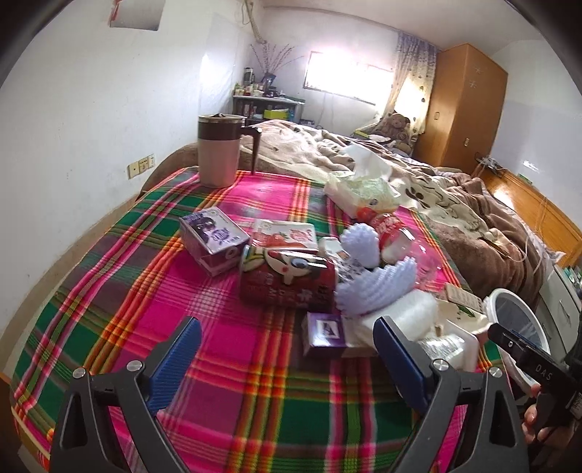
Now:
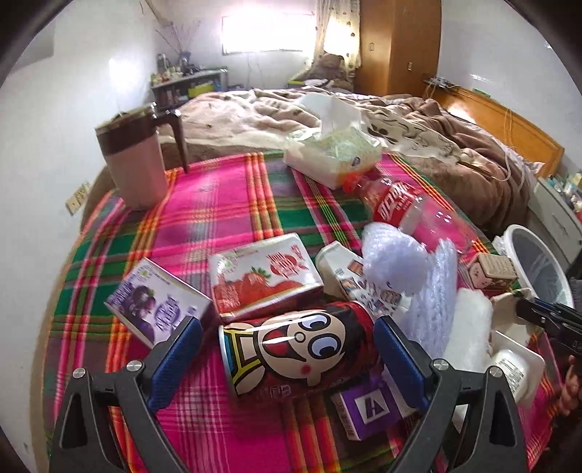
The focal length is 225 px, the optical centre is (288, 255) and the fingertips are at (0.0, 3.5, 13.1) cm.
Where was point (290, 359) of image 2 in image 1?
[278, 261]
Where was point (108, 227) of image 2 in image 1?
[181, 189]
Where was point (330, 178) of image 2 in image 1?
[351, 209]
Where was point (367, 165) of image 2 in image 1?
[383, 208]
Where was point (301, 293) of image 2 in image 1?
[303, 250]
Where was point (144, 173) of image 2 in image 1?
[223, 163]
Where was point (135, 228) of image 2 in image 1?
[203, 196]
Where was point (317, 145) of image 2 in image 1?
[348, 183]
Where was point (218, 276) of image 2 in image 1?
[257, 228]
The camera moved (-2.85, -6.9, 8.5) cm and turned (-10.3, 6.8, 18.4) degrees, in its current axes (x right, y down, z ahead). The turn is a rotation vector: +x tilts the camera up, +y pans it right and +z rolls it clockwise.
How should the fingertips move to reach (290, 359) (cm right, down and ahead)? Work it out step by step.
Match in image 1: (278, 261)
Lens distortion: small
Without the rotation = (278, 261) rotated by (10.3, -6.8, -18.4) degrees = (247, 228)
Shift in y = 228 − 359 = -131 px
Pixels from centre = 228 − 255 = -27 px
Depth = (focal length × move down − pixels from centre × move ahead) ÷ shift = (225 × (-6.9) − (-27) × 8.5) ÷ (-131) = (-1552.5 − (-229.5)) ÷ (-131) = -1323 ÷ (-131) = 10.1 cm
Right of the camera ≈ 0.1 cm
Down from the camera ≈ 5.1 cm
Offset = (right, down, depth) − fingertips = (0.1, 5.1, 10.1) − (0.0, 3.5, 13.1) = (0.1, 1.6, -3.0) cm
Is that point where the fingertips would close? maybe
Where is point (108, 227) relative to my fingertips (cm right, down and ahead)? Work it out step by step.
Match in image 1: (181, 189)
Lens distortion: significant, but it mostly cancels in the depth
Without the rotation = (181, 189) rotated by (10.3, -6.8, -18.4) degrees = (114, 184)
Shift in y = 184 − 227 = -43 px
Pixels from centre = 184 − 255 = -71 px
Depth = (focal length × move down − pixels from centre × move ahead) ÷ shift = (225 × (-6.9) − (-71) × 8.5) ÷ (-43) = (-1552.5 − (-603.5)) ÷ (-43) = -949 ÷ (-43) = 22.1 cm
Right of the camera ≈ -23.5 cm
Down from the camera ≈ -3.6 cm
Offset = (right, down, depth) − fingertips = (-23.5, -3.6, 22.1) − (0.0, 3.5, 13.1) = (-23.5, -7.1, 9.0) cm
Is that point where the fingertips would close? no
